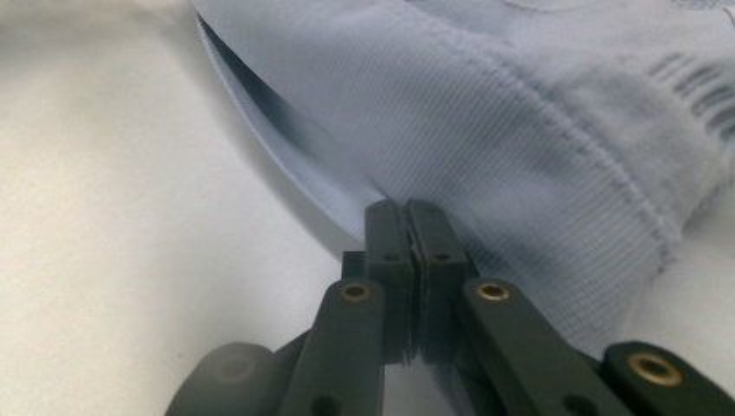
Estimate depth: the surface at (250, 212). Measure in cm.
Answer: 15.2
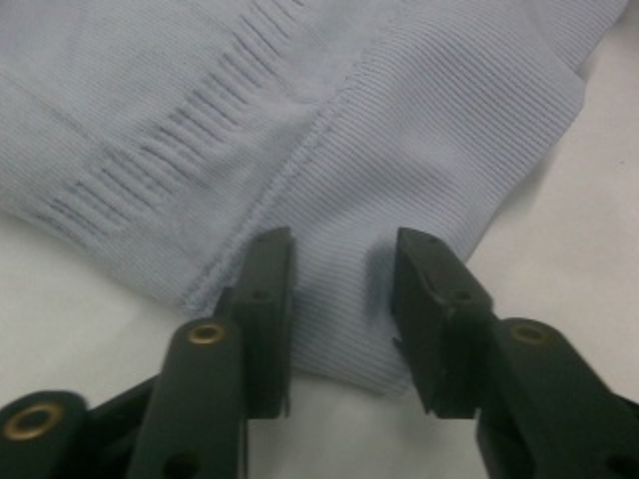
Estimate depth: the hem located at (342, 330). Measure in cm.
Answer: 8.8
